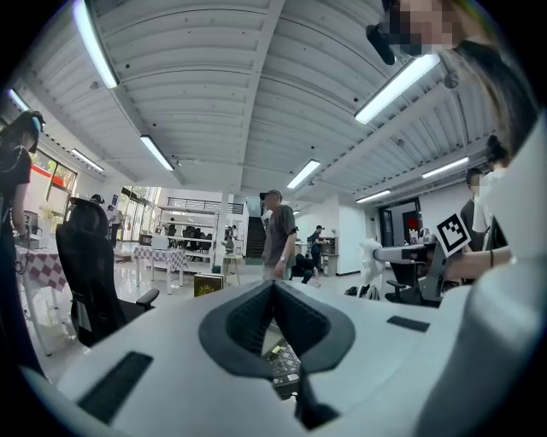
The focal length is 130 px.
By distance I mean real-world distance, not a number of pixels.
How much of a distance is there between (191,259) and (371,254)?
185.11 inches

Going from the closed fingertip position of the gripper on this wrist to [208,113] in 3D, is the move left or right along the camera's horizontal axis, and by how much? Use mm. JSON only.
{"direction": "left", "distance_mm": 980}

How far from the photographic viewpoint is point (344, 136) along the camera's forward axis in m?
1.894

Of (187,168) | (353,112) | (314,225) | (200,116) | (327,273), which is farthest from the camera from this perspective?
(314,225)

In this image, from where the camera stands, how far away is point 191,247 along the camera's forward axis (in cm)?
361.6

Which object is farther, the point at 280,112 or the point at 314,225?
the point at 314,225

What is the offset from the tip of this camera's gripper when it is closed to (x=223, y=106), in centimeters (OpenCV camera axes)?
(-71.0, -165.6, 132.8)

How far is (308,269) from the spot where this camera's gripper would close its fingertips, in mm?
2980

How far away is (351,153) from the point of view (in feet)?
7.159

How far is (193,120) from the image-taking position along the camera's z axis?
1612 mm

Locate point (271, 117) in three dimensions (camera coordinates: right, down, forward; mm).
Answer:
(-18, -1532, 1669)

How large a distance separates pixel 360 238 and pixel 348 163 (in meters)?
3.039

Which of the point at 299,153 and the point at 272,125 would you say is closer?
the point at 272,125

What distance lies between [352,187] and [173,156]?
5156 mm

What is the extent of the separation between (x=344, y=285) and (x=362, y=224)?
8.441 ft

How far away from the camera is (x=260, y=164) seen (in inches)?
115.28

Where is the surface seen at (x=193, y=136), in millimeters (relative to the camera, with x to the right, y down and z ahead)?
(-1466, -1524, 1940)

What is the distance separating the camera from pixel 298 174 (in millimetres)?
2549

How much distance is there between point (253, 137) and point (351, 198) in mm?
4058

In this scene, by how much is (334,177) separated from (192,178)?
420.7 centimetres

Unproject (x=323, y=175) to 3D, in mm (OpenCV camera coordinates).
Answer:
(1288, -1078, 3053)

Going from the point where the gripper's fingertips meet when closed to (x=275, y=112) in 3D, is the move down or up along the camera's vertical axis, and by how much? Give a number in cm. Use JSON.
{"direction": "up", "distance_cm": 160.4}

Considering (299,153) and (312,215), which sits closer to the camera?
(299,153)

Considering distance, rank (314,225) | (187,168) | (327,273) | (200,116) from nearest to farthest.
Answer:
(200,116) < (187,168) < (327,273) < (314,225)

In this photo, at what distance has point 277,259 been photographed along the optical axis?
1.247 metres

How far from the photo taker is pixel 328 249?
165.88 inches

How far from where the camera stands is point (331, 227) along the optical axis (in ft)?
14.024
